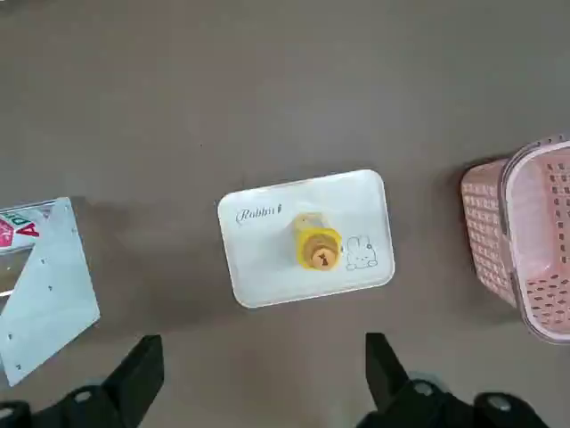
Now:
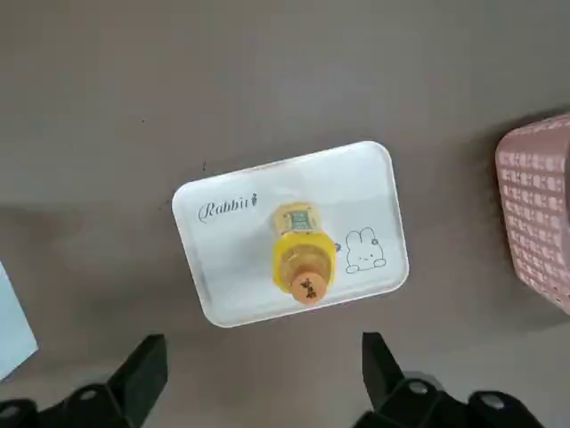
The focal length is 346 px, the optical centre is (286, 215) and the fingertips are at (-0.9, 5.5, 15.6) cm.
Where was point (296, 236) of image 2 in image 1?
[312, 230]
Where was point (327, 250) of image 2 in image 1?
[336, 239]
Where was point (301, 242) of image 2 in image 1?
[316, 233]
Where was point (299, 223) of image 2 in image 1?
[316, 223]
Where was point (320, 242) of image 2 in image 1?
[330, 233]
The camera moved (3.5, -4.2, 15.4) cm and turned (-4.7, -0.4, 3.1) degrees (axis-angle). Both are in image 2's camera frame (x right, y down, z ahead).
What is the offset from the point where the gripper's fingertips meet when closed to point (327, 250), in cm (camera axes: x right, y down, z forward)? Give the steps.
In image 1: (336, 239)
Lens distortion: small
Without the rotation = (336, 239) rotated by (4.7, 0.4, -3.1) degrees = (339, 208)
Disparity in y = 208 - 250 = -42 px
Pixels from centre = 208 - 215 = -7 px
Depth = (focal length * move down - pixels from centre * move ahead) / disparity = (346 * (-4.2) - (-7) * 15.4) / (-42) = (-1453.2 - (-107.8)) / (-42) = -1345.4 / (-42) = 32.0 cm
Right of the camera = (x - centre x) * depth / focal length = (327 - 286) * 32.0 / 346 = 3.8 cm
Down from the camera = (y - centre y) * depth / focal length = (250 - 215) * 32.0 / 346 = 3.2 cm
From the fingertips = (right, down, depth) - fingertips = (3.8, 3.2, 32.0) - (-0.9, 5.5, 15.6) = (4.7, -2.3, 16.4) cm
Between the fingers? no
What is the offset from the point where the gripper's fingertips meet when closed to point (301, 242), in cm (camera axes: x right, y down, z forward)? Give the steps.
In image 1: (316, 233)
Lens distortion: small
Without the rotation = (316, 233) rotated by (4.7, 0.4, -3.1) degrees = (319, 203)
Disparity in y = 203 - 242 = -39 px
Pixels from centre = 203 - 215 = -12 px
Depth = (focal length * move down - pixels from centre * move ahead) / disparity = (346 * (-4.2) - (-12) * 15.4) / (-39) = (-1453.2 - (-184.8)) / (-39) = -1268.4 / (-39) = 32.5 cm
Right of the camera = (x - centre x) * depth / focal length = (301 - 286) * 32.5 / 346 = 1.4 cm
Down from the camera = (y - centre y) * depth / focal length = (242 - 215) * 32.5 / 346 = 2.5 cm
From the fingertips = (right, down, depth) - fingertips = (1.4, 2.5, 32.5) - (-0.9, 5.5, 15.6) = (2.3, -3.0, 16.9) cm
Between the fingers? no
